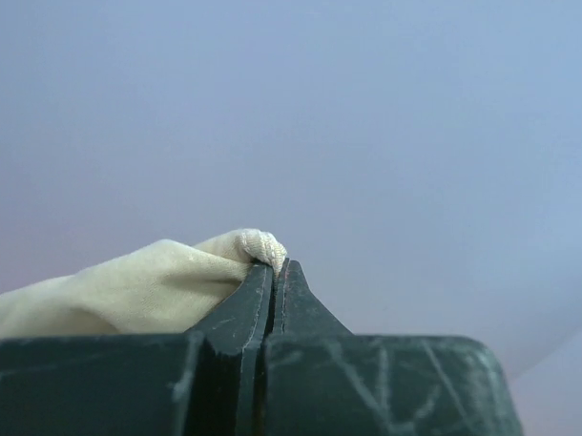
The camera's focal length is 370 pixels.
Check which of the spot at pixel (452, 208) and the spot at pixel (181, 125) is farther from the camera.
the spot at pixel (452, 208)

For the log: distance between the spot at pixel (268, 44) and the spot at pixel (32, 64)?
0.213 m

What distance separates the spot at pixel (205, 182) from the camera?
0.418 m

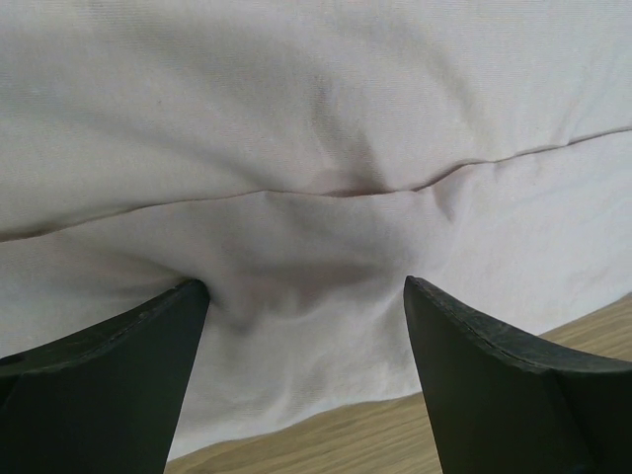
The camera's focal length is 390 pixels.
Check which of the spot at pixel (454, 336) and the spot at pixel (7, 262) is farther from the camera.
the spot at pixel (7, 262)

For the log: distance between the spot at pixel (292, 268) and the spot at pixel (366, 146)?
0.057 m

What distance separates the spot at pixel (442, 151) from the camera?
0.167 m

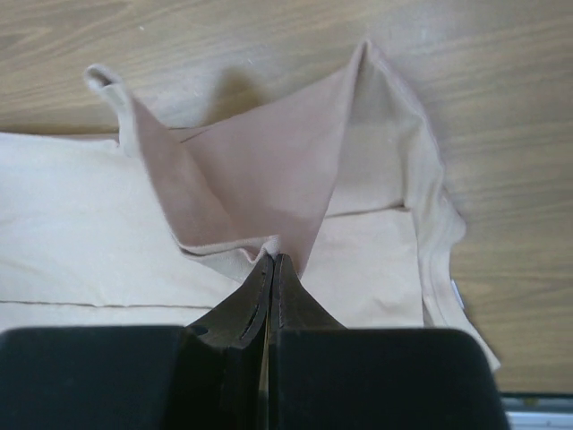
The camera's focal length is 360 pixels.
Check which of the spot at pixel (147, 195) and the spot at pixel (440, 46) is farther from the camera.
the spot at pixel (147, 195)

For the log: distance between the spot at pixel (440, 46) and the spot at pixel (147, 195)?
0.275 m

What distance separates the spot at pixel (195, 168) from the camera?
0.295 m

